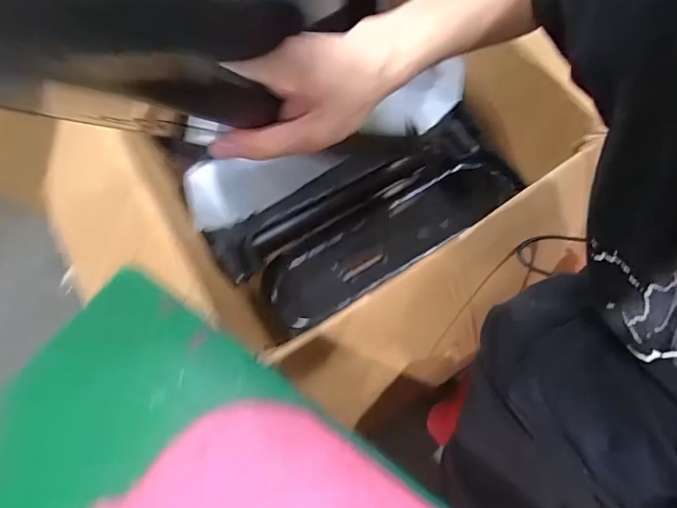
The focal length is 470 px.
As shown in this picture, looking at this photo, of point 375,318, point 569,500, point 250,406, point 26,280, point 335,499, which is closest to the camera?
point 335,499

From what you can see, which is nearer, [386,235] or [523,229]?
[523,229]

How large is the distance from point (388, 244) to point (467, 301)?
0.295 metres

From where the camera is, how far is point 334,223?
84.2 centimetres

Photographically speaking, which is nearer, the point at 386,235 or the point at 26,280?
the point at 386,235

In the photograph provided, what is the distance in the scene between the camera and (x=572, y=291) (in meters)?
0.441

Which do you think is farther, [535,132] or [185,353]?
[535,132]

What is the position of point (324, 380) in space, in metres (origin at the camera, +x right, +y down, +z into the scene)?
(-0.013, 0.141, 0.529)

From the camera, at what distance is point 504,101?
0.817 m

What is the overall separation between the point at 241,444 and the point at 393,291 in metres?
0.304

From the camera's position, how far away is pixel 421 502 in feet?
0.771

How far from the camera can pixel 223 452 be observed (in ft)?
0.815

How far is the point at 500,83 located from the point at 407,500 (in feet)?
2.437

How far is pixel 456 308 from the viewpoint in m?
0.585

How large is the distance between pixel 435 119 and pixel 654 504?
23.55 inches

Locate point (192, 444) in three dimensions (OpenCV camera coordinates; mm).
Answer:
(-74, 98, 253)

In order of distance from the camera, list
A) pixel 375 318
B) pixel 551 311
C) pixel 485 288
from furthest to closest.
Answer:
1. pixel 485 288
2. pixel 375 318
3. pixel 551 311

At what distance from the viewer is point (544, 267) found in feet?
2.155

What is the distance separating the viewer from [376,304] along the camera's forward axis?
20.73 inches

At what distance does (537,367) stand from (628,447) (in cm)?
9.8

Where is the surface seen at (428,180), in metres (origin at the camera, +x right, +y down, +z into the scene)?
(0.168, -0.136, 0.856)

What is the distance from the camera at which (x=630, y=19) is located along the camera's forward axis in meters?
0.247

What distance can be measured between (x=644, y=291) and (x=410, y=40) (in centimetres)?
22.4
